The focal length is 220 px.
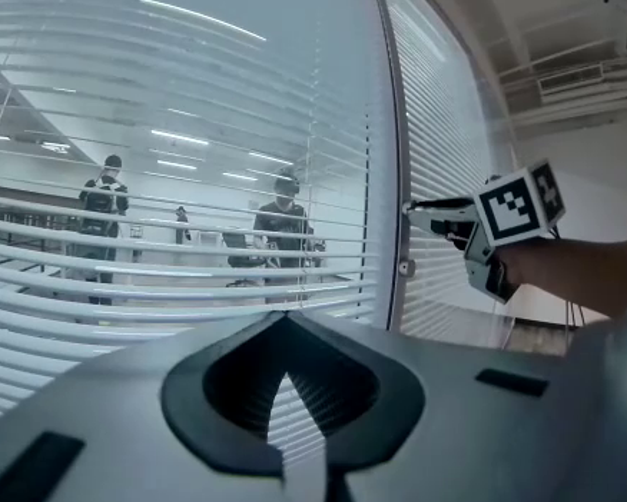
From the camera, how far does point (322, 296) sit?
29.0 cm

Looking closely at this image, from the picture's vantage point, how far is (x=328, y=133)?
270mm

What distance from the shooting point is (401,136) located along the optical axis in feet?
1.14

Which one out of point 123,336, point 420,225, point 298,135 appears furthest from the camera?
point 420,225

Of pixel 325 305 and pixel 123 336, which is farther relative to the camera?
pixel 325 305

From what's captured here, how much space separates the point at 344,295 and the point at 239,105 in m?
0.28

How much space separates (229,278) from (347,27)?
0.46 meters

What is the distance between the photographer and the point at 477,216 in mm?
211

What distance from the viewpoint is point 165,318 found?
0.17 metres

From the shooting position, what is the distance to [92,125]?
10.9 centimetres

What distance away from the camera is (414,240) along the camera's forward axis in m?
0.40

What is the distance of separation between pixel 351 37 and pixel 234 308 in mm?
470

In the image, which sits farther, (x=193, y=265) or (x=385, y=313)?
(x=385, y=313)

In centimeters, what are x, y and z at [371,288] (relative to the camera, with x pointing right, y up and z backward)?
(9.2, -6.0, -34.6)

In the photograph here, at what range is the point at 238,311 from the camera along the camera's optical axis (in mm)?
216

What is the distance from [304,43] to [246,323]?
0.35 meters

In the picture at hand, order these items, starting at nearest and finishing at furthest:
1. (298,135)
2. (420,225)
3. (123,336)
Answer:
(123,336)
(298,135)
(420,225)

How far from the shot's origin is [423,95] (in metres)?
0.42

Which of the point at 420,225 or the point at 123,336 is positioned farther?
the point at 420,225

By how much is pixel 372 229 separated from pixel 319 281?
0.12 meters

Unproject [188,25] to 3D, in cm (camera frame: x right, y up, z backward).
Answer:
(-13.0, 24.2, -13.0)

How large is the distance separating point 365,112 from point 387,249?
229 millimetres

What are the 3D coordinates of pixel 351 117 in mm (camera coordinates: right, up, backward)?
(63, 199, -290)
